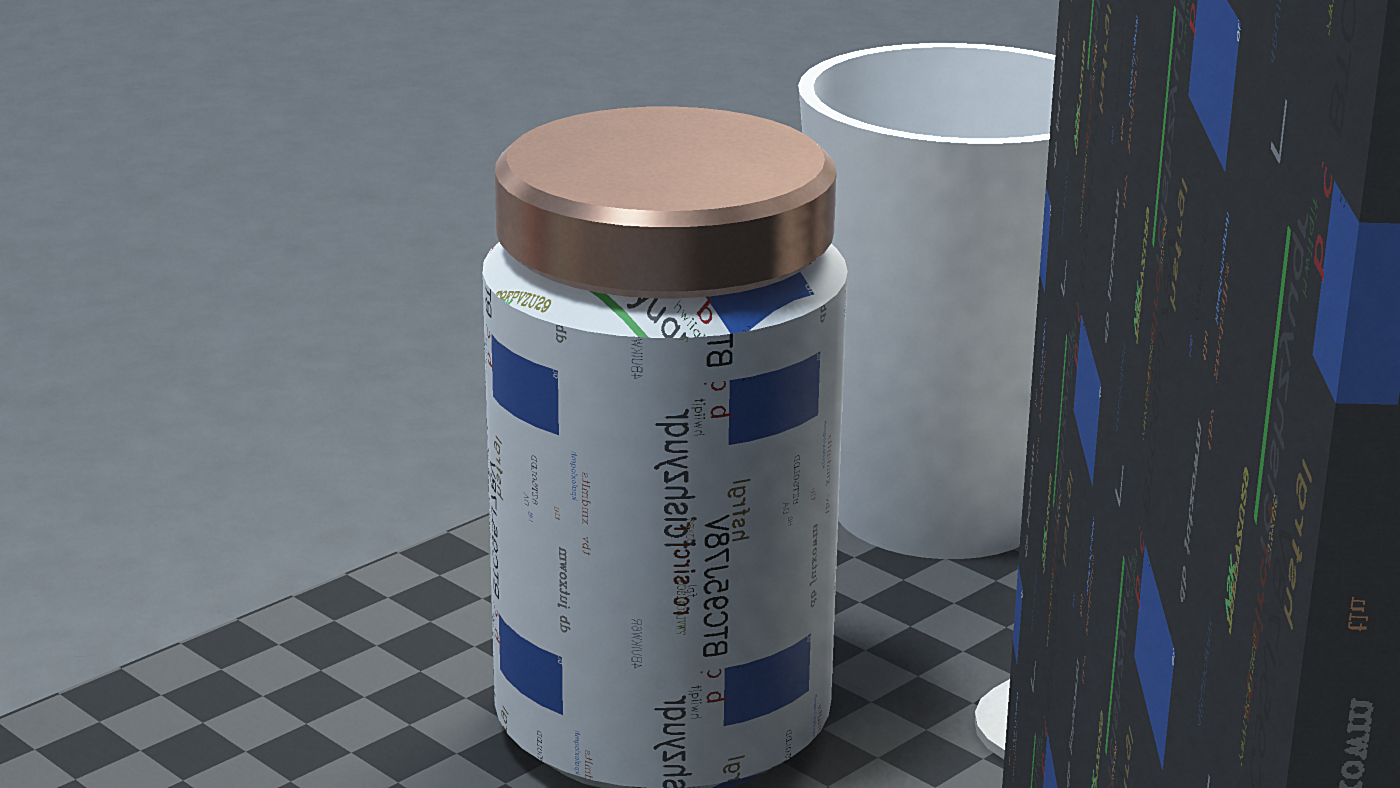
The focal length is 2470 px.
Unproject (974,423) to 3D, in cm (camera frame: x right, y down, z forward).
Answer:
(5.6, 0.6, 50.5)

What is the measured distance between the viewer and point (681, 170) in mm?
410

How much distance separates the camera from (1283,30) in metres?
0.212

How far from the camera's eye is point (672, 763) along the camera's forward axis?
1.410 feet

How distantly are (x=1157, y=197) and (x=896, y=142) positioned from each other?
20.1 centimetres

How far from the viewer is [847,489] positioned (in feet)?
1.732

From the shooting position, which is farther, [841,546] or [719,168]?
[841,546]

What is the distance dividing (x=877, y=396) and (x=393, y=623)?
10.9cm

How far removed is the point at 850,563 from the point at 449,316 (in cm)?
258.8

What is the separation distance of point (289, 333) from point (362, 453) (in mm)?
358

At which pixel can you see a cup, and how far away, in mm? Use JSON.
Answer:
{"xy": [936, 284], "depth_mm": 490}

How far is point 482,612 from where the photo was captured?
500 mm

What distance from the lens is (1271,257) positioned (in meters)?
0.215

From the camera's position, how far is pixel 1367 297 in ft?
0.608

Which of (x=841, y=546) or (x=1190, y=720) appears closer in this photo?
(x=1190, y=720)

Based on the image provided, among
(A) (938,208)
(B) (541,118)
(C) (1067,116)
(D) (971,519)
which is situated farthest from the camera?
(B) (541,118)

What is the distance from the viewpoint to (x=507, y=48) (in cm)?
413.6

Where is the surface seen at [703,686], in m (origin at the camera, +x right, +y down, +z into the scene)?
(0.001, 0.050, 0.424)
